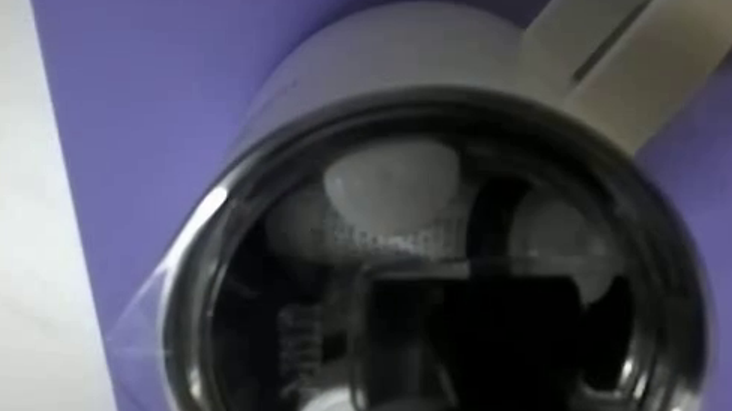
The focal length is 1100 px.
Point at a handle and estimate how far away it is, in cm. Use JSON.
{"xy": [630, 36], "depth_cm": 16.7}
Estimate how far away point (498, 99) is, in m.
0.156
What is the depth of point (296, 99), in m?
0.181
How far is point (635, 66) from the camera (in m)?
0.168
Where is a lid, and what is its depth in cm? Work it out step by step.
Position in the image: (450, 179)
Edge pixels: (158, 282), (697, 261)
Size in the image = sqrt((697 - 158)^2 + (282 - 261)^2) = 539 px
Actual size: about 8.0 cm
Depth = focal length * actual size / size in the image = 1100 * 8.0 / 539 = 16.3 cm
